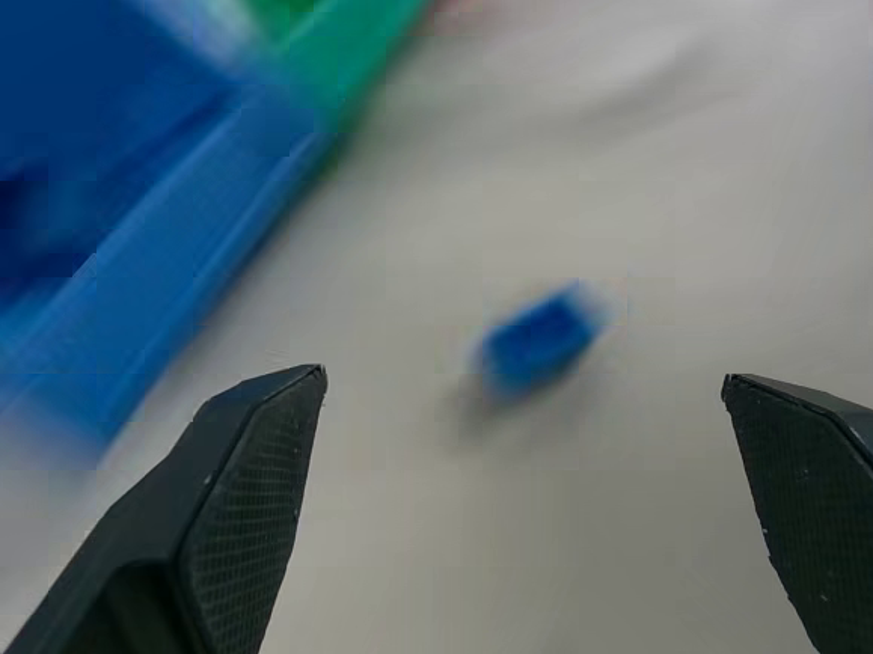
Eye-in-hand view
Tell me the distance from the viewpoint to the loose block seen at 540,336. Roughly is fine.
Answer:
Approx. 16 cm.
